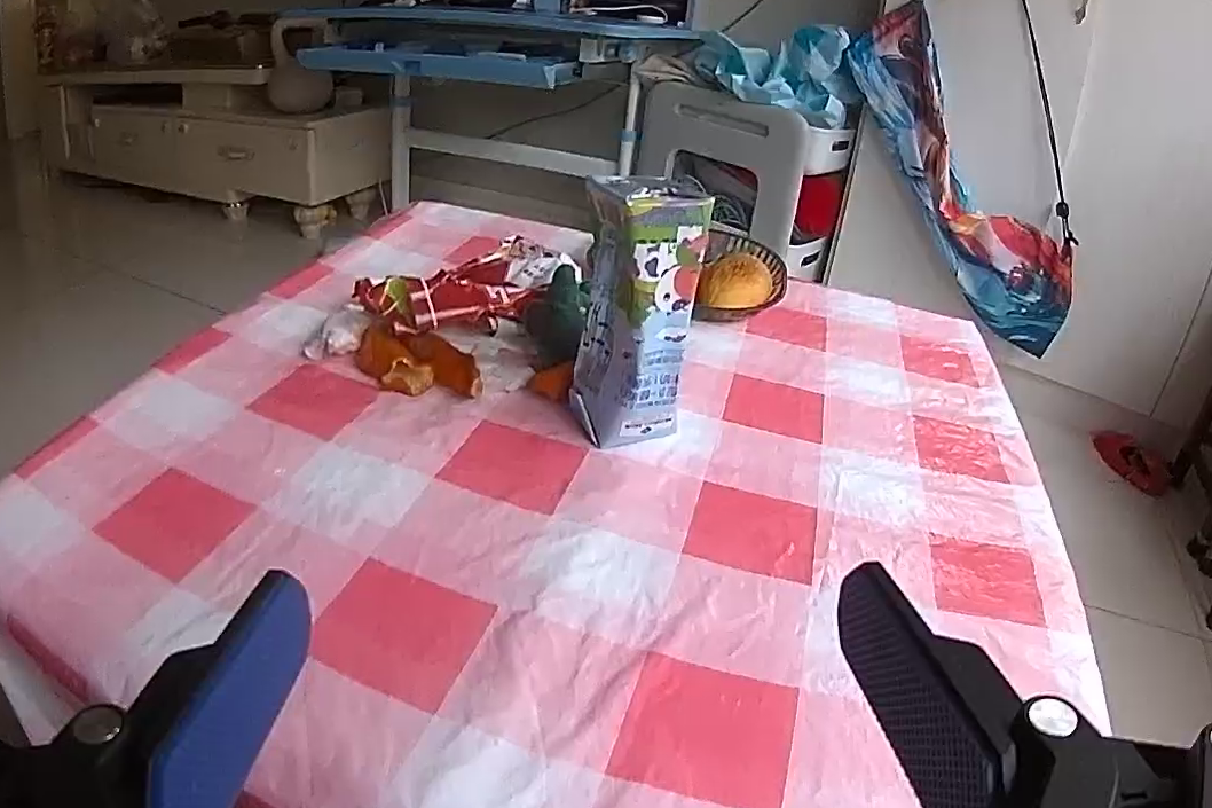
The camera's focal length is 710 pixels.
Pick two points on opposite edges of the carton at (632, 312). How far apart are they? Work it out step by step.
Real size ≈ 5.1 cm
Endpoints: (586, 309), (692, 318)
Size in the image = √((692 − 586)² + (318 − 309)²) = 106 px
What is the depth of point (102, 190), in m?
2.00
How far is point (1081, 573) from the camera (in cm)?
87.6
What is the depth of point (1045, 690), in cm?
21.7
